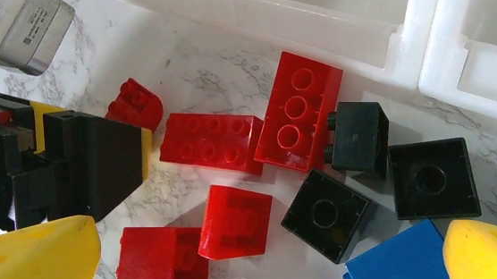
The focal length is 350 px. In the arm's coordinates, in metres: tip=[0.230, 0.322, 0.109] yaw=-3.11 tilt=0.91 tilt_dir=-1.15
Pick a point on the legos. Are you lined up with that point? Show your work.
Legos: at (297, 107)
Where the gripper would land, going straight down: (346, 241)
Error right in the image ≈ -0.022 m
Error up in the image ≈ 0.067 m
Image right, in the arm's axes = (cos(yaw), sin(yaw)) = (cos(-3.11), sin(-3.11)) = (-1.000, -0.032)
Image up, in the arm's axes = (-sin(yaw), cos(yaw)) = (0.032, -1.000)
Move = error right × image right + error up × image up = -0.022 × (-1.000, -0.032) + 0.067 × (0.032, -1.000) = (0.024, -0.066) m
New position = tip + move = (0.230, 0.322) + (0.024, -0.066) = (0.254, 0.256) m
Distance to move = √(0.024² + (-0.066)²) = 0.070 m
Lined up (within 0.02 m)? 0.070 ≥ 0.02, so no
